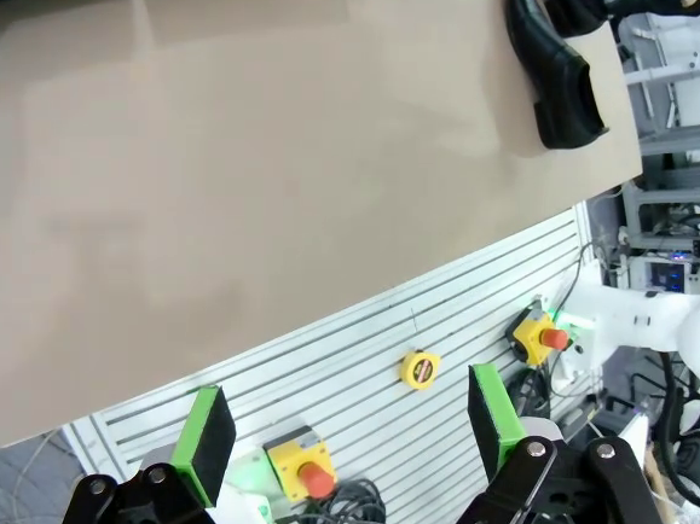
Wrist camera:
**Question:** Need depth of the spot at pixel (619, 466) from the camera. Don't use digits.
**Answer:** Eight centimetres.

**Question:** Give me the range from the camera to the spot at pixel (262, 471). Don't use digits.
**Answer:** Fifty-six centimetres.

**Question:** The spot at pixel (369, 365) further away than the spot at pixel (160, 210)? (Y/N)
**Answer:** Y.

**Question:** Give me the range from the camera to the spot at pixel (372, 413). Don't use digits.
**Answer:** Sixty-five centimetres.

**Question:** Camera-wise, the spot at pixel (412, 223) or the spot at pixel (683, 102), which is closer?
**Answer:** The spot at pixel (412, 223).

